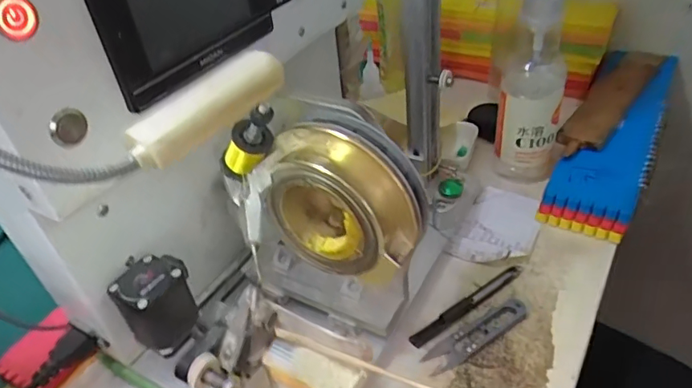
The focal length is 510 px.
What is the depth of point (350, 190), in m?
0.311
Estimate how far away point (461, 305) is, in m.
0.431
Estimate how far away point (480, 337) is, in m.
0.407
